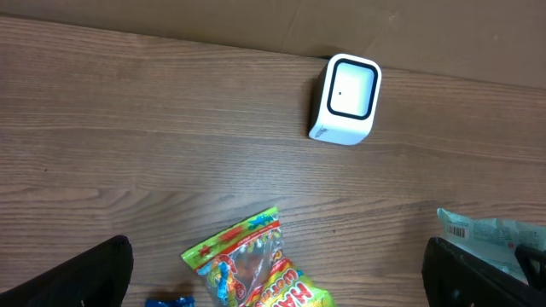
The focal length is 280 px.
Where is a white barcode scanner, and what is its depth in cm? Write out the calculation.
Pixel: (350, 77)
Endpoints: (336, 142), (354, 55)
Size in pixels = sqrt((354 - 336)^2 + (142 - 55)^2) = 89 px
True size: about 13.6 cm
Distance = focal length * true size / size in pixels = 280 * 13.6 / 89 = 42.8 cm
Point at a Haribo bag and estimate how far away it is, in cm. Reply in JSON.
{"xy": [252, 277], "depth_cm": 36.0}
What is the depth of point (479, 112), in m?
0.56
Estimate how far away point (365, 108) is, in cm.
42.3
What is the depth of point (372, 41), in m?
0.47
